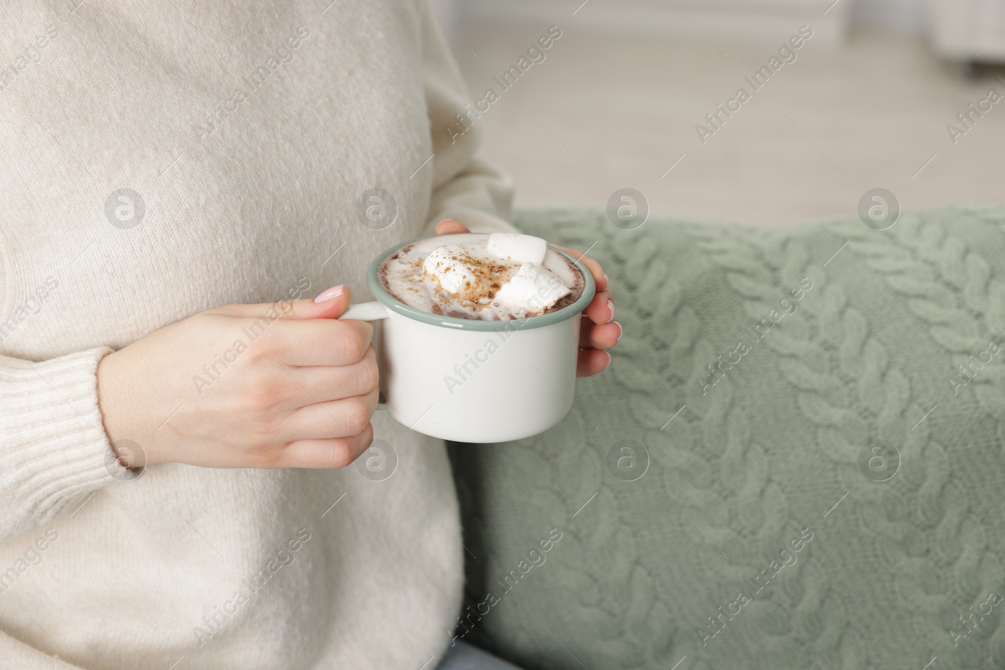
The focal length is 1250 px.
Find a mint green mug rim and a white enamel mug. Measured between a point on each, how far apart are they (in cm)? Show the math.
Mint green mug rim: pixel (472, 321), depth ≈ 51.5 cm
White enamel mug: pixel (473, 366), depth ≈ 53.8 cm
Offset in the image plane ≈ 1.9 cm
Depth offset = 53.8 - 51.5 = 2.3 cm
Total distance = √(offset in the image plane² + depth offset²) = √(1.9² + 2.3²) = 3.0 cm
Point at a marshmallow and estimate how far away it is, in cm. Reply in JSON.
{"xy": [530, 291], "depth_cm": 53.1}
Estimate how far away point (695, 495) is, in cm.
68.4
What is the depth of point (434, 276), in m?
0.544
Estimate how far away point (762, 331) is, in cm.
70.0
